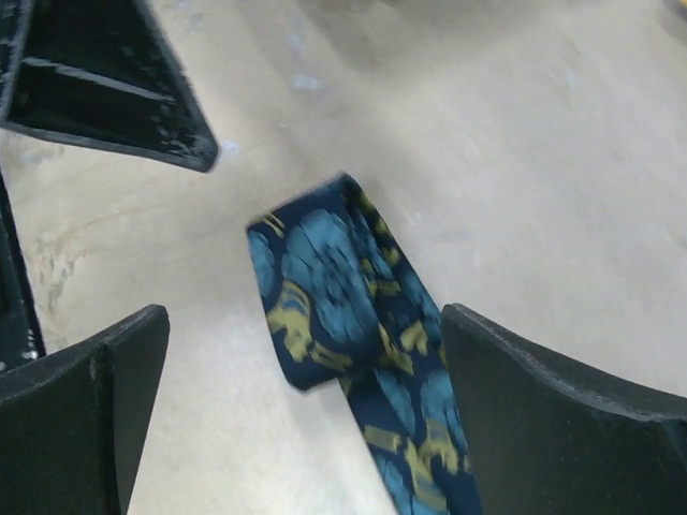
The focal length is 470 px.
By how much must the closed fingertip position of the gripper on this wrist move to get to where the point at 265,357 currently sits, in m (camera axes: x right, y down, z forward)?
(-0.033, 0.041, 0.122)

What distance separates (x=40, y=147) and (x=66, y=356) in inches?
13.55

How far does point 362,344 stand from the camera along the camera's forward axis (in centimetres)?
20.5

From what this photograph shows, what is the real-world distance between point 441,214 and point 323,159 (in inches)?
3.24

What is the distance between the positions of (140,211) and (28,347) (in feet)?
0.404

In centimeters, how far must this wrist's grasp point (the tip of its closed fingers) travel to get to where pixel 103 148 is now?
9.5

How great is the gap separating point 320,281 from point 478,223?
0.337ft

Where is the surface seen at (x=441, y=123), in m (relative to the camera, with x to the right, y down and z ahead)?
(0.058, -0.080, 0.285)

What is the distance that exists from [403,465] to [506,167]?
0.169 m

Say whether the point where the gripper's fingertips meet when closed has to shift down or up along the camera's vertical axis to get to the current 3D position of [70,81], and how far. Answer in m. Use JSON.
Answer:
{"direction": "up", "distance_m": 0.076}

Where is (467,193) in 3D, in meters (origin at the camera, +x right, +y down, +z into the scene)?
(0.069, -0.036, 0.270)

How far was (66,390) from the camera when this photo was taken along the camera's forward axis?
8.3 centimetres

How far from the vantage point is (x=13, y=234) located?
345 mm

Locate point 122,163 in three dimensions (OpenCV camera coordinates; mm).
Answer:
(-164, -70, 336)

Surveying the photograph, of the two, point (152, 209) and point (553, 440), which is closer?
point (553, 440)

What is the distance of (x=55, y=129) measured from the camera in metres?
0.149

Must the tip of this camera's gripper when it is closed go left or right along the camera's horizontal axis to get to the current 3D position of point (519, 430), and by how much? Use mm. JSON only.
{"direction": "right", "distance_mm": 49}

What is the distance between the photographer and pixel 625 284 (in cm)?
23.9

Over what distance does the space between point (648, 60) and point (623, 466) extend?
27.4cm

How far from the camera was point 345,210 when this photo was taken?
221 mm

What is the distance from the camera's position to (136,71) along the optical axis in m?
0.155

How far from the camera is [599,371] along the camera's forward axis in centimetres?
9.4

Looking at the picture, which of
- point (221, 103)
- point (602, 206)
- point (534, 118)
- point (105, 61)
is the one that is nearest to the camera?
point (105, 61)

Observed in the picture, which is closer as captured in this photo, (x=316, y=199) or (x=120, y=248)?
(x=316, y=199)

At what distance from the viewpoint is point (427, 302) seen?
25.2 cm

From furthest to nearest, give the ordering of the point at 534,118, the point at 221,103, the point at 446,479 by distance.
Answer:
the point at 221,103, the point at 534,118, the point at 446,479
